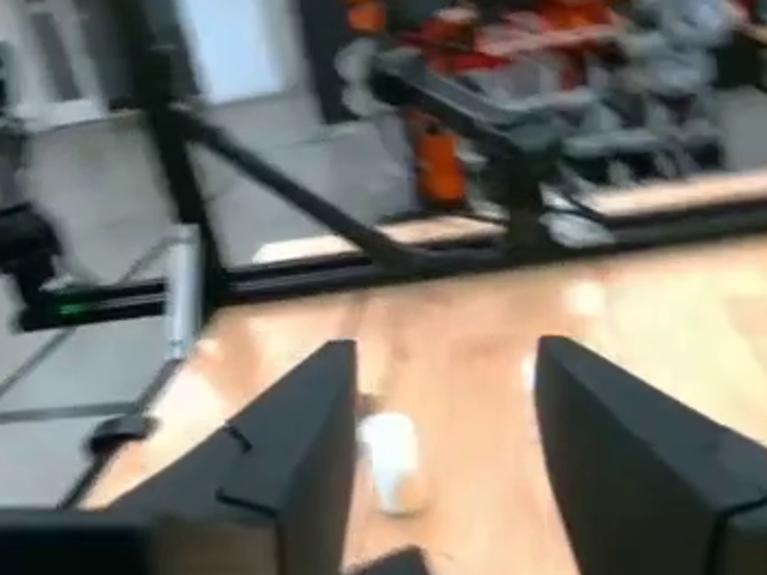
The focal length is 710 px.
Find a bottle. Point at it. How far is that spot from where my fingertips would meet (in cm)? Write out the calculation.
Where the fingertips would meet: at (443, 365), depth ≈ 10.9 cm
Bottle: at (388, 460), depth ≈ 45.7 cm
Forward = object depth - fingertip depth = 45.7 - 10.9 = 34.8 cm
Right of the fingertips ≈ -0.2 cm
Down from the fingertips ≈ 12.1 cm
Distance = √(forward² + right² + down²) = √(34.8² + (-0.2)² + 12.1²) = 36.8 cm
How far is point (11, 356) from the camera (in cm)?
291.2
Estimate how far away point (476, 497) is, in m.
0.477
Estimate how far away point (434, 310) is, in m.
0.738
